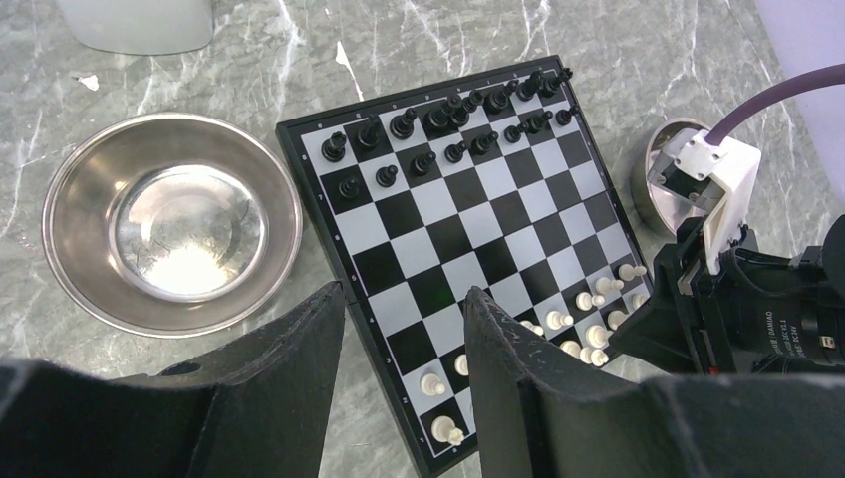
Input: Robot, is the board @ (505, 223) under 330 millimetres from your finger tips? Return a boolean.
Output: True
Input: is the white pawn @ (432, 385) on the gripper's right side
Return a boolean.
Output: True
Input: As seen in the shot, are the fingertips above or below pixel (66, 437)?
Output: The fingertips appear above pixel (66, 437) in the shot.
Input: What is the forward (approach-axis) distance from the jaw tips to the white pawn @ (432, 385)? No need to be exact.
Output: Only counting the approach direction, the white pawn @ (432, 385) is forward of the fingertip plane by 34 millimetres.
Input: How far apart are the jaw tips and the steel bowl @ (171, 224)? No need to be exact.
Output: Measured from the fingertips, the steel bowl @ (171, 224) is 216 millimetres away.
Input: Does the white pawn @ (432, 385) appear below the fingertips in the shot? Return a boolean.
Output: True.
